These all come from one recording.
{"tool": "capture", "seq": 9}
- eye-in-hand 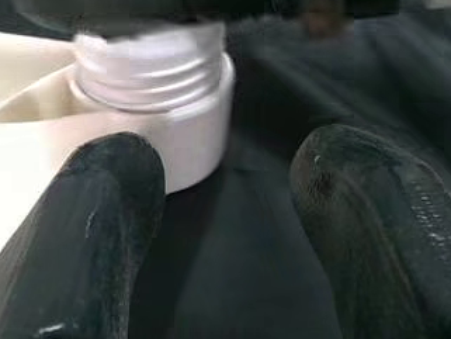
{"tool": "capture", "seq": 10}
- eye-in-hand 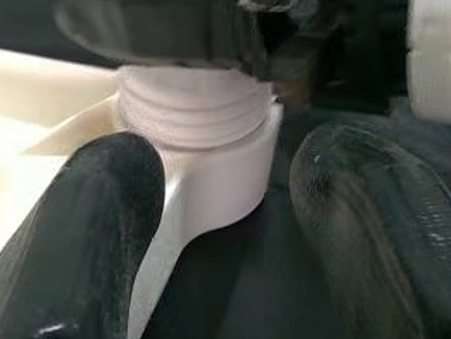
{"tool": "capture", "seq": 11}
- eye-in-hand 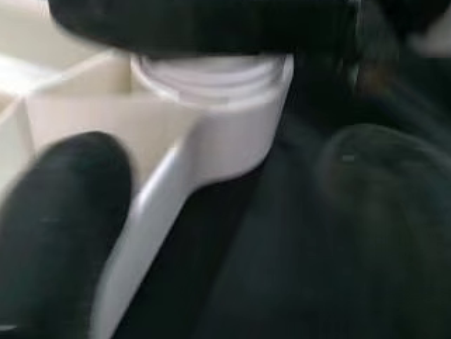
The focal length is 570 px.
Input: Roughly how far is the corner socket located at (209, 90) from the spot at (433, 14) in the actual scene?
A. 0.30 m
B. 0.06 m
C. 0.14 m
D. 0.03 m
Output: B. 0.06 m
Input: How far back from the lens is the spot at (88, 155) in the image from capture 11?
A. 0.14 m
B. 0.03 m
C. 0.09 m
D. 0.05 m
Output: C. 0.09 m
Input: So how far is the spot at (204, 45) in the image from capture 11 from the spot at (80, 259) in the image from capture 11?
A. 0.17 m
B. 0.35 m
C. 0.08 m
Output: C. 0.08 m
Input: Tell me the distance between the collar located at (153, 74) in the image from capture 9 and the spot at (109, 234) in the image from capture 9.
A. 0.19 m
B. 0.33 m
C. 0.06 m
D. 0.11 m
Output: D. 0.11 m
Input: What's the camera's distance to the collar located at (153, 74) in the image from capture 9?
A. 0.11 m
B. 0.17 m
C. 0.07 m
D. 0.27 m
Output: B. 0.17 m
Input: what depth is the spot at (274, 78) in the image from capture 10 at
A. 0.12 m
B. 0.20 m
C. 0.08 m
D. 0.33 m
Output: A. 0.12 m
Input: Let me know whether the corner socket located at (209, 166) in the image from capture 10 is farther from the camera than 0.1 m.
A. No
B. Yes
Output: B. Yes
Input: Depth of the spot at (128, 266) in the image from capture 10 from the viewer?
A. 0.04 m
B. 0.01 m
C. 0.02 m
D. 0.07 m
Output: D. 0.07 m
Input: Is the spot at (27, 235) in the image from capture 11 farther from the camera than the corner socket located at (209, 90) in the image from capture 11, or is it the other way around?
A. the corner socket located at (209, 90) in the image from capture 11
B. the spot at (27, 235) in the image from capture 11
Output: A. the corner socket located at (209, 90) in the image from capture 11
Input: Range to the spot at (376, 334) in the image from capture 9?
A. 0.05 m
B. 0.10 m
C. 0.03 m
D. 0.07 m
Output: D. 0.07 m
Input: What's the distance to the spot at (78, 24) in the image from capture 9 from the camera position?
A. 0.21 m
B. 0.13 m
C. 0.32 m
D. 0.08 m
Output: B. 0.13 m
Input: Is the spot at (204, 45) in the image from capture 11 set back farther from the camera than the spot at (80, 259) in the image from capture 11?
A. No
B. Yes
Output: B. Yes
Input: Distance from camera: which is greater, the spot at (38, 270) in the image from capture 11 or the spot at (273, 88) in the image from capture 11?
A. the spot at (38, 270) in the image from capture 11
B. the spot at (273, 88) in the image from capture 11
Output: B. the spot at (273, 88) in the image from capture 11
